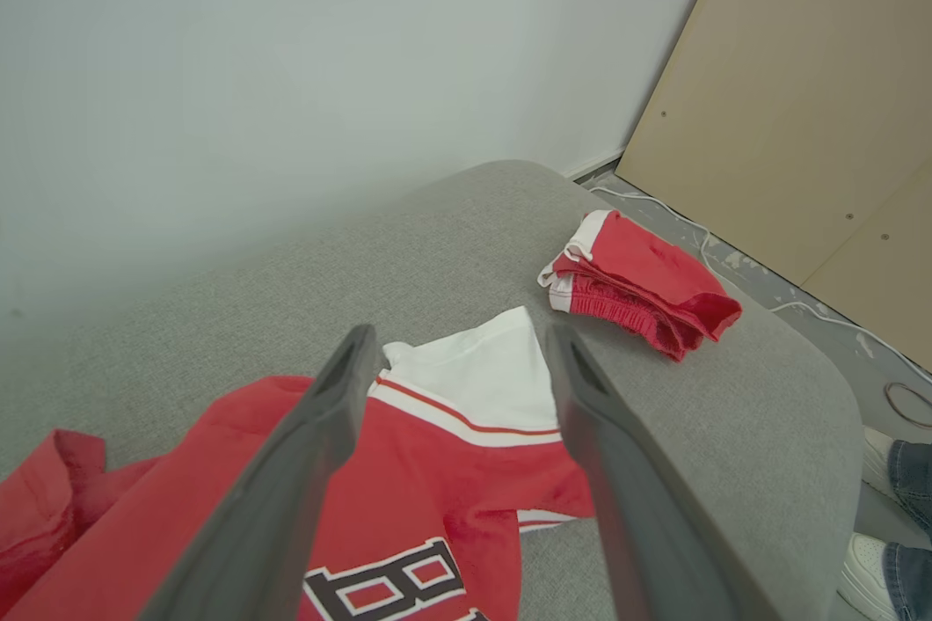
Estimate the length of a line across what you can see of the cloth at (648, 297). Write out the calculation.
True size ≈ 13.9 cm
Edge pixels: (564, 247), (719, 339)
Size in the image = √((719 - 564)² + (339 - 247)²) = 180 px
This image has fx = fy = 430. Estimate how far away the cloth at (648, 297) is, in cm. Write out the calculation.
Depth = focal length · true size / size in the image = 430 · 13.9 / 180 = 33.2 cm
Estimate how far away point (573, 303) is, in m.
0.352
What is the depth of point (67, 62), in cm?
29.9
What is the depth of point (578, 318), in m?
0.373
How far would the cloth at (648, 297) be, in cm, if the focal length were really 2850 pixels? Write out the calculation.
Depth = focal length · true size / size in the image = 2850 · 13.9 / 180 = 220.1 cm
